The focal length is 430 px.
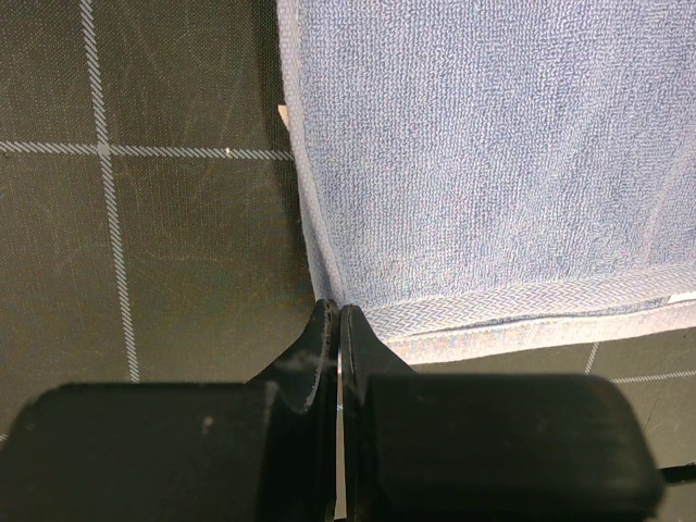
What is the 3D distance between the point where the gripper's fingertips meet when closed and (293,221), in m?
0.037

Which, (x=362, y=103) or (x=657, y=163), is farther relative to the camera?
(x=657, y=163)

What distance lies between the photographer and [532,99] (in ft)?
0.492

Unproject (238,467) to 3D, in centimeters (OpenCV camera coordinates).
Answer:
(-0.8, 1.5, 3.0)

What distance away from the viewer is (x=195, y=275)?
15.3 cm

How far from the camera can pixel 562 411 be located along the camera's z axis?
1.28 inches

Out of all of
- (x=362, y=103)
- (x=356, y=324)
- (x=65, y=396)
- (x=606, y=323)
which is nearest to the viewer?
(x=65, y=396)

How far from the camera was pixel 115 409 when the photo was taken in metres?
0.033

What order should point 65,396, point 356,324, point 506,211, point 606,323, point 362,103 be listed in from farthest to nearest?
point 606,323 → point 506,211 → point 362,103 → point 356,324 → point 65,396

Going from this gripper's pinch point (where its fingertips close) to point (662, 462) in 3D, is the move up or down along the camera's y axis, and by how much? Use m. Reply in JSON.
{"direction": "down", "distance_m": 0.104}

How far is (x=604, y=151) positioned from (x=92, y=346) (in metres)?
0.206

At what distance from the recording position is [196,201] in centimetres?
14.3

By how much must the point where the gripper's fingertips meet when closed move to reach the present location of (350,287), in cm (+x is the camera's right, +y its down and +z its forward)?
(0.4, -0.9, 1.5)

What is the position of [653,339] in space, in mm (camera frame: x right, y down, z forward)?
(155, 39, 215)

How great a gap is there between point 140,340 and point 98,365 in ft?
0.062

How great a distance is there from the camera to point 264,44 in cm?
13.0

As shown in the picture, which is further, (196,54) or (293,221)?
(293,221)

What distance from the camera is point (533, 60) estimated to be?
0.145 metres

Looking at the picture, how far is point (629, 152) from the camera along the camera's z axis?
6.56 inches

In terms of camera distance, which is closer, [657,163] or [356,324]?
[356,324]

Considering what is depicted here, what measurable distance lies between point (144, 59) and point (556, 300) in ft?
0.588

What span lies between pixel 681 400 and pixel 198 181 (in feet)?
0.912

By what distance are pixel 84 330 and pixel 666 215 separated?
0.237 metres

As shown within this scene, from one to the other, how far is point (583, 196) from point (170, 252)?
0.521 ft

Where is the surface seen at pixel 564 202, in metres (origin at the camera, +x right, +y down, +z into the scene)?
(0.086, -0.024, 0.168)

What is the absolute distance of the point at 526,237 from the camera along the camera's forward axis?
0.170 m

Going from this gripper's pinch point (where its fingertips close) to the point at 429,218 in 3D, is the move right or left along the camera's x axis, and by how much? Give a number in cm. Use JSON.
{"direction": "right", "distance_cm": 3.3}
